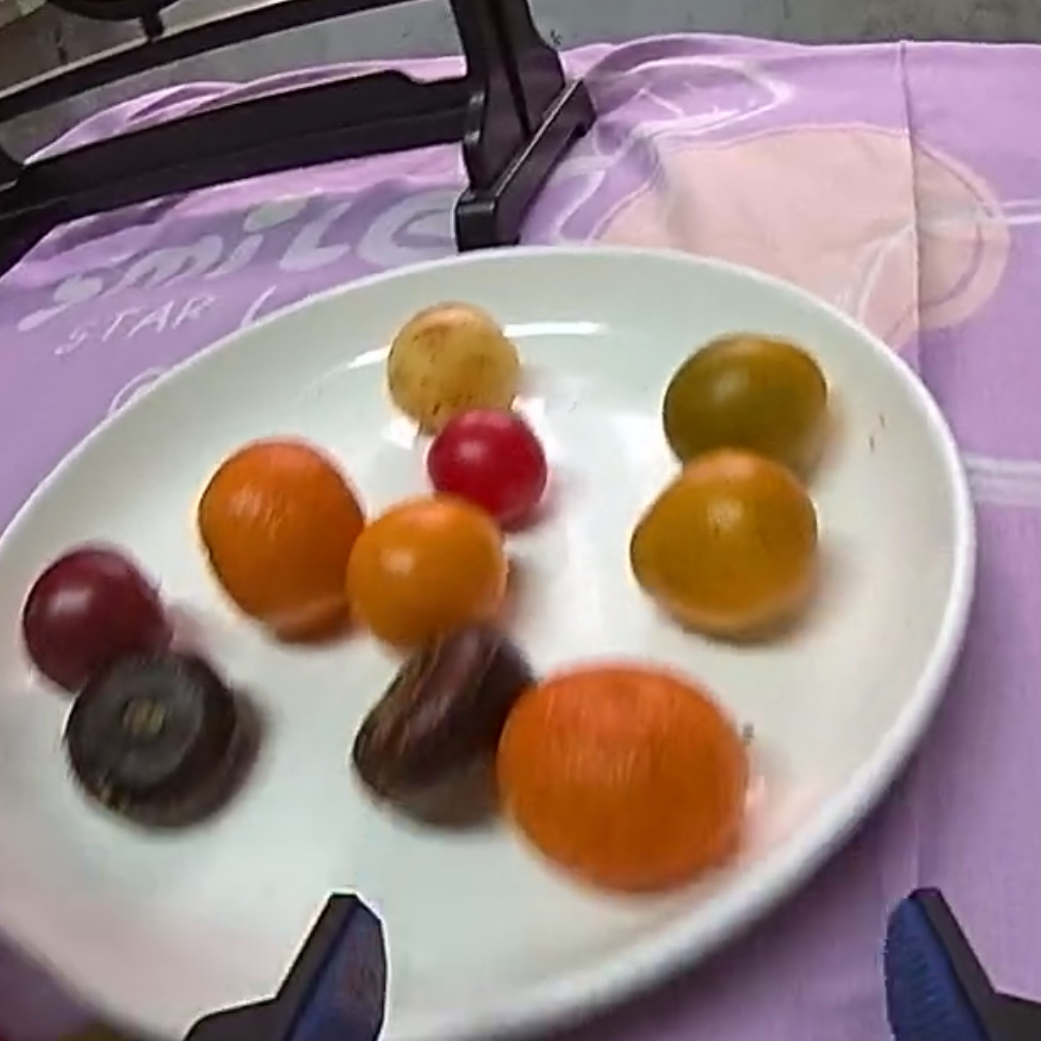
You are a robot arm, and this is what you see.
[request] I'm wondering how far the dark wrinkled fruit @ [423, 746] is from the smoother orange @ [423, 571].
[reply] approximately 4.8 centimetres
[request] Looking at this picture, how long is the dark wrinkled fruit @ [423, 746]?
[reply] approximately 3.8 centimetres
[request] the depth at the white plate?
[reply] approximately 19.7 centimetres
